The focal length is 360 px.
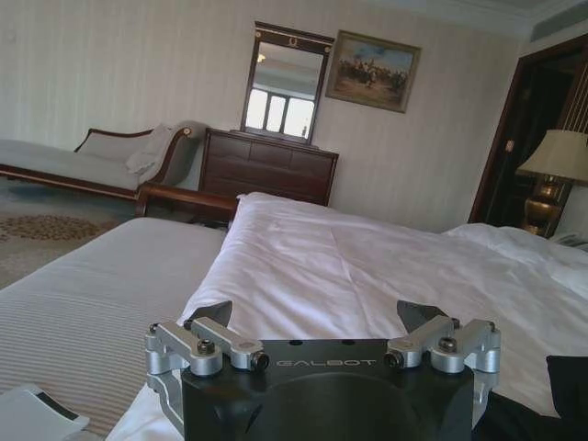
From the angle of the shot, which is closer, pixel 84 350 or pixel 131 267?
pixel 84 350

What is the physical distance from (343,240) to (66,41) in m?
3.528

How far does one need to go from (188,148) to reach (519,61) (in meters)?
3.169

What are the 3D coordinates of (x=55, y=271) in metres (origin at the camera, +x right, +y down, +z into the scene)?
(-0.636, 0.120, 0.952)

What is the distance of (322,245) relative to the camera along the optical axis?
1040mm

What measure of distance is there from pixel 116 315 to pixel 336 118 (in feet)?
10.097

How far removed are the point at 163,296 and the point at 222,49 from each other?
3.028 m

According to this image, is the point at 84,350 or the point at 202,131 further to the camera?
the point at 202,131

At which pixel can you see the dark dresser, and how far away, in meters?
(268, 166), 3.117 meters

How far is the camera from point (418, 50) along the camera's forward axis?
3.384 metres

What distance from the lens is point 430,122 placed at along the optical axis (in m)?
3.546

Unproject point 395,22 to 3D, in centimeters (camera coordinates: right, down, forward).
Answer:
(91.9, -188.3, 332.9)

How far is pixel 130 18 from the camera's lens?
3.250 metres

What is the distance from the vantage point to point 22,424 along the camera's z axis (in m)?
0.491

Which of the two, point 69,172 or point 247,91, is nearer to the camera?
point 69,172

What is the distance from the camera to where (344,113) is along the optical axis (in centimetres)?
350.1

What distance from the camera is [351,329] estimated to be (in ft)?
1.964

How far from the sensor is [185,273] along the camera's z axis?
110.3cm

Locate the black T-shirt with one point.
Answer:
(568,384)
